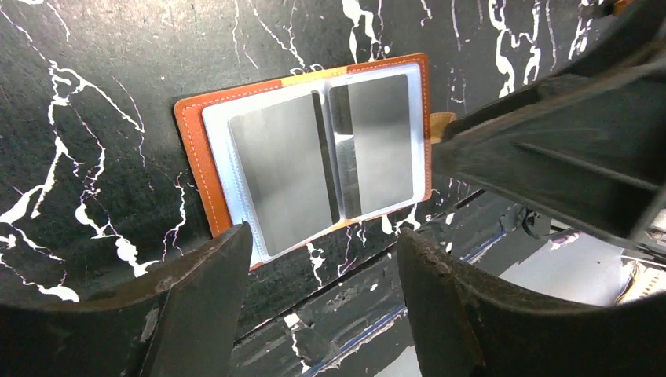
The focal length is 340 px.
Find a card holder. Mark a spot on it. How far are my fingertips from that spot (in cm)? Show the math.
Where the fingertips would meet: pixel (321, 232), depth: about 14.9 cm
Card holder: pixel (309, 143), depth: about 19.4 cm
Forward = object depth - fingertip depth = 19.4 - 14.9 = 4.5 cm
Right of the fingertips: about -0.8 cm
Down from the fingertips: about -4.5 cm
Distance = sqrt(forward^2 + right^2 + down^2) = sqrt(4.5^2 + (-0.8)^2 + (-4.5)^2) = 6.4 cm
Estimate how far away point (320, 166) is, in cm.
20.4
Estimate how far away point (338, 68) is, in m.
0.200
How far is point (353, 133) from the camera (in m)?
0.208
